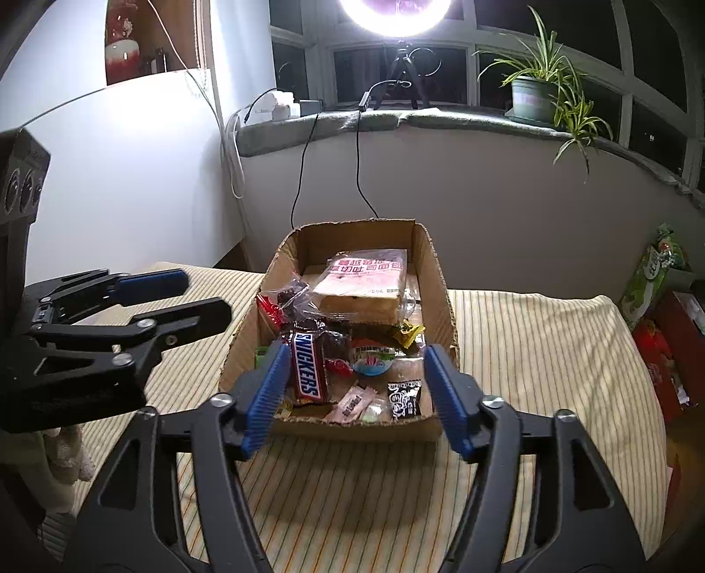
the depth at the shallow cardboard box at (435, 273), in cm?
approx. 26.2 cm
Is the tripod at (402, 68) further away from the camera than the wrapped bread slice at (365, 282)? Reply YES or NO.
YES
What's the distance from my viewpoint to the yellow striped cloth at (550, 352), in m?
approx. 0.225 m
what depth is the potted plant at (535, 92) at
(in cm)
approx. 37.5 cm
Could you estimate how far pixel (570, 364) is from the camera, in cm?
approx. 20.8 cm
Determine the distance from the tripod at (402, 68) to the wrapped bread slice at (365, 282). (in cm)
approx. 57.4 cm
